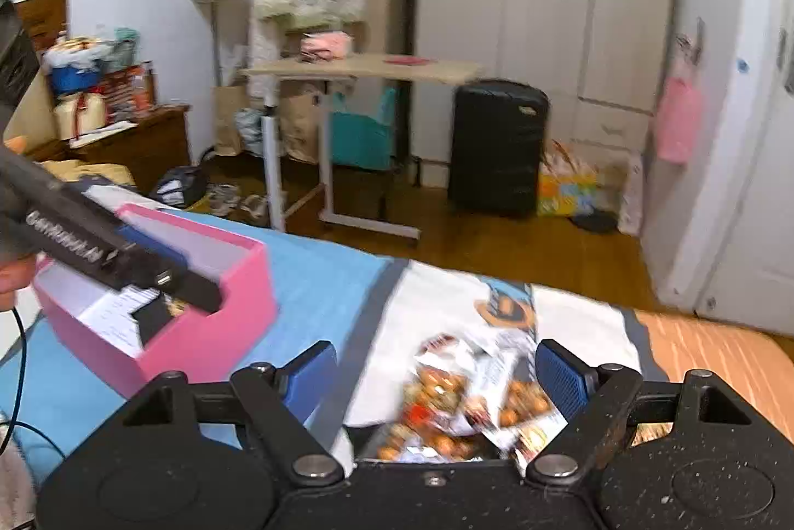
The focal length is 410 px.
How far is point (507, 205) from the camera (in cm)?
163.6
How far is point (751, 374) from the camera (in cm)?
40.2
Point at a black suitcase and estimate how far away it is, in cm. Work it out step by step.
Pixel: (500, 119)
Edges: (452, 140), (541, 152)
Size in pixels = √((541 − 452)² + (152 − 140)²) = 90 px
Actual size ≈ 34.2 cm
Depth = focal length × actual size ÷ size in pixels = 410 × 34.2 ÷ 90 = 155.8 cm
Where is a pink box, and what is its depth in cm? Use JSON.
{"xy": [199, 344], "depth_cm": 33.8}
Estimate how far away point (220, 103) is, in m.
1.620
